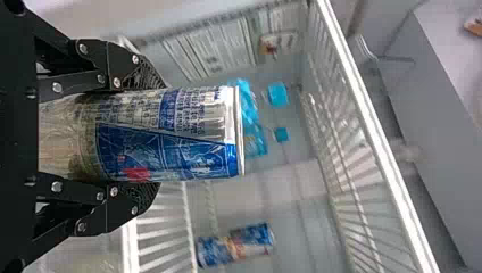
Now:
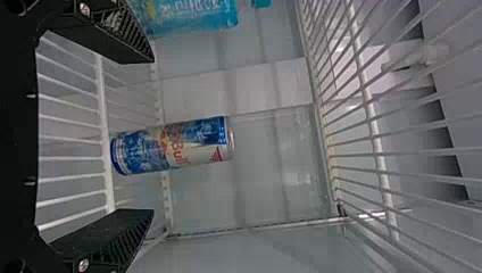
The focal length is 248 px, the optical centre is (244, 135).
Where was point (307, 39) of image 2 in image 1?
[317, 146]
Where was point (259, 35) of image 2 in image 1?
[280, 143]
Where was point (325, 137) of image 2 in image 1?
[339, 219]
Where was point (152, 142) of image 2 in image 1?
[222, 246]
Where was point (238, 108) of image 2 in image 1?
[271, 202]
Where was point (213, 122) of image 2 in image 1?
[260, 228]
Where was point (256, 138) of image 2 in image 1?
[286, 223]
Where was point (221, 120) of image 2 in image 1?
[265, 226]
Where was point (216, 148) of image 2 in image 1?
[264, 247]
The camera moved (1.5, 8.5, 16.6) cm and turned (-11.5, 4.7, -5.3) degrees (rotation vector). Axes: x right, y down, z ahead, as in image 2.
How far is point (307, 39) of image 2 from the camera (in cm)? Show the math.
Match in image 1: (317, 146)
Lens distortion: small
Corrected for the turn = (317, 146) rotated by (11.5, -4.7, 5.3) degrees = (297, 102)
Disparity in y = 102 - 39 = 63 px
Pixels from centre = 102 - 135 = -33 px
Depth = (focal length * move down - pixels from centre * move ahead) / disparity = (248 * 8.5 - (-33) * 16.6) / 63 = (2108 - (-547.8)) / 63 = 2655.8 / 63 = 42.2 cm
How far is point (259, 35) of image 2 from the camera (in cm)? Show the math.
Match in image 1: (280, 143)
Lens distortion: small
Corrected for the turn = (280, 143) rotated by (11.5, -4.7, 5.3) degrees = (261, 95)
Disparity in y = 95 - 35 = 60 px
Pixels from centre = 95 - 135 = -40 px
Depth = (focal length * move down - pixels from centre * move ahead) / disparity = (248 * 8.5 - (-40) * 16.6) / 60 = (2108 - (-664)) / 60 = 2772 / 60 = 46.2 cm
